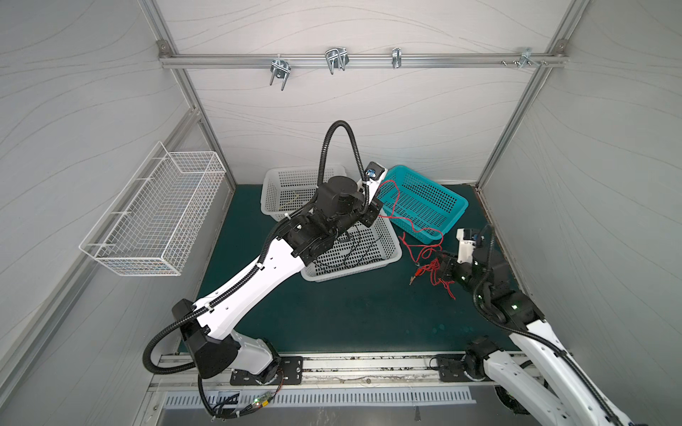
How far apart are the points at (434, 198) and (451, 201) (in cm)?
7.4
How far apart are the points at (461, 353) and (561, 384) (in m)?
0.34
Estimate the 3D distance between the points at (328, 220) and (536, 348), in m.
0.45
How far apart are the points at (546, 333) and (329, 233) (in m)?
0.45
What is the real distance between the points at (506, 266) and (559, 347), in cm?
15.8
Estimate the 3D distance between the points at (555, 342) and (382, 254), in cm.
58.3
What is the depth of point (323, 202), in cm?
47.2
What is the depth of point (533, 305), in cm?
52.7
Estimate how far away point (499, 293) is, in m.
0.56
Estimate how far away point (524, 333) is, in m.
0.48
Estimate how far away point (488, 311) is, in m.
0.55
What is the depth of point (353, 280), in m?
0.93
